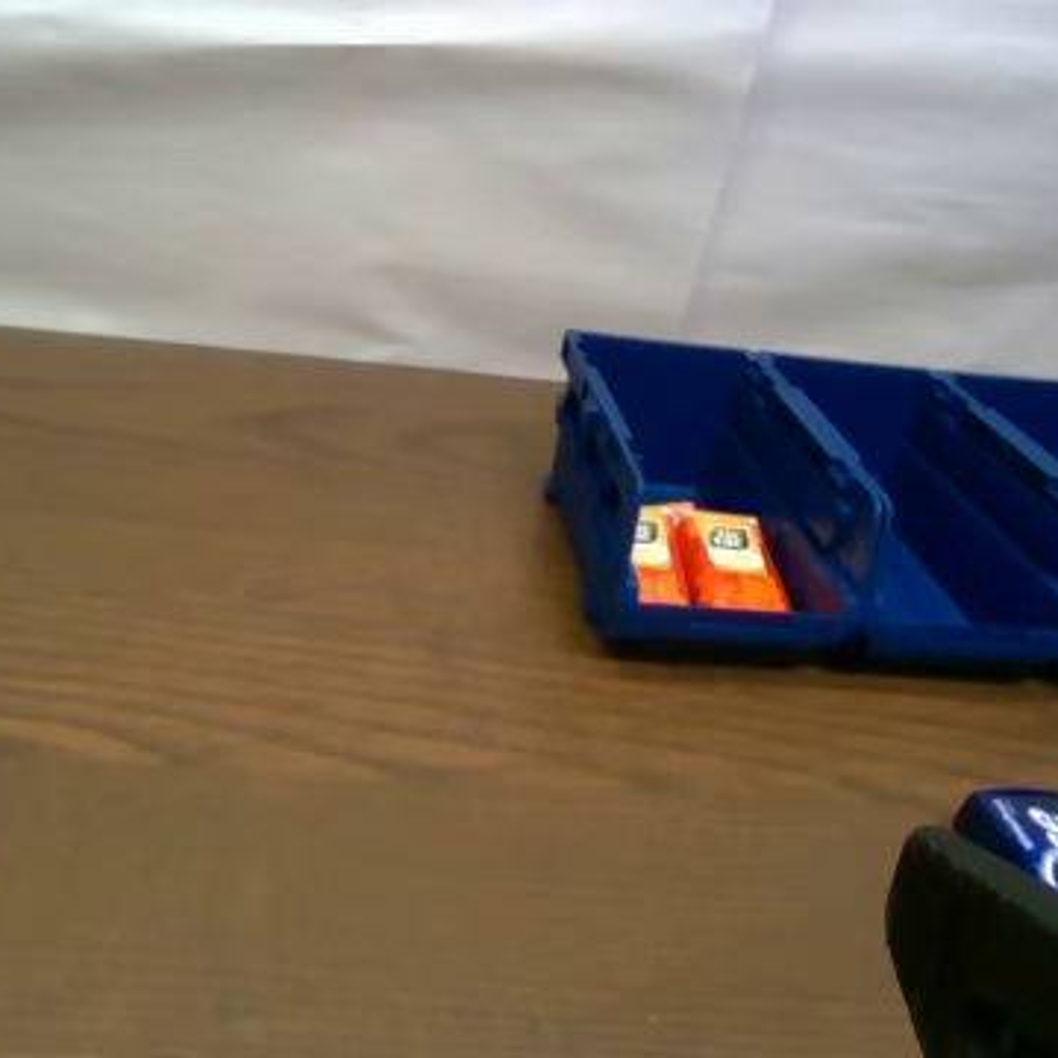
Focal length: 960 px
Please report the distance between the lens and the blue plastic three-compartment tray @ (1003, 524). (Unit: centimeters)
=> About 42.5 centimeters.
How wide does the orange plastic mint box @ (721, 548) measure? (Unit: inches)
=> About 1.5 inches.
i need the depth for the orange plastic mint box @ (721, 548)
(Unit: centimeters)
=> About 40.8 centimeters.
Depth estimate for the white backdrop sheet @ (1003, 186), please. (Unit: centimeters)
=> About 56.0 centimeters.
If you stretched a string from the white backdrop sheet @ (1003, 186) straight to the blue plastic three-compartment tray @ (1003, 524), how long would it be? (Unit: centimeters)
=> About 25.7 centimeters.
